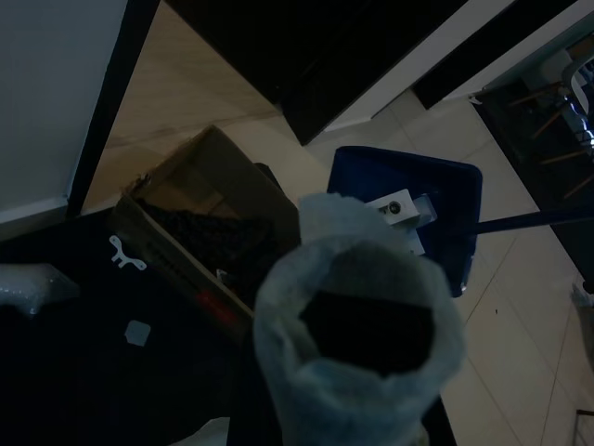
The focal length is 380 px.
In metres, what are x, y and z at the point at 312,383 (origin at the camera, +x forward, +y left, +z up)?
(0.105, -0.004, -0.045)

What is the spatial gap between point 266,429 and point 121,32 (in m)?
0.373

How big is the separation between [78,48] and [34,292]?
14.48 inches

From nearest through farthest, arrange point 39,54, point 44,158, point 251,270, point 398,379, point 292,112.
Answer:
point 398,379, point 39,54, point 44,158, point 251,270, point 292,112

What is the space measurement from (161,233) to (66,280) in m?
0.155

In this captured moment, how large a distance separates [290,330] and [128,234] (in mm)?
627

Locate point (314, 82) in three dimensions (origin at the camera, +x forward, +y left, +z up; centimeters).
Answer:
(106.6, -4.3, 38.7)

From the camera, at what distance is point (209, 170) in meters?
0.856

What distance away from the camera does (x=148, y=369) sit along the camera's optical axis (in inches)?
24.93

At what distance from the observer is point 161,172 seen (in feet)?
2.297

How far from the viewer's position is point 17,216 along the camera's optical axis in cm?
55.1

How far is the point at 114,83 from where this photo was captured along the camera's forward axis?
1.329 feet

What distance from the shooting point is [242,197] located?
856 millimetres

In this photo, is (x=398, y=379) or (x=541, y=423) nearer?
(x=398, y=379)

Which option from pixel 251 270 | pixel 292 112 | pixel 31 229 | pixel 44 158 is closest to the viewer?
pixel 44 158

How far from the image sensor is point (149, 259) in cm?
69.0

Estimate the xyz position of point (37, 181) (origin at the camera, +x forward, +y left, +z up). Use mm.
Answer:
(517, 358, 52)

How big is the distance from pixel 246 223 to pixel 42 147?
0.427 meters

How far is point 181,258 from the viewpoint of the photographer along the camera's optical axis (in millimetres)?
622

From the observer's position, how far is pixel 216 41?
1.088m

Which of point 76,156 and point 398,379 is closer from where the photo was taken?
point 398,379

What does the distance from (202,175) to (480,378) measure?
1039 millimetres

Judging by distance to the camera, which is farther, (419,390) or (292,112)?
(292,112)
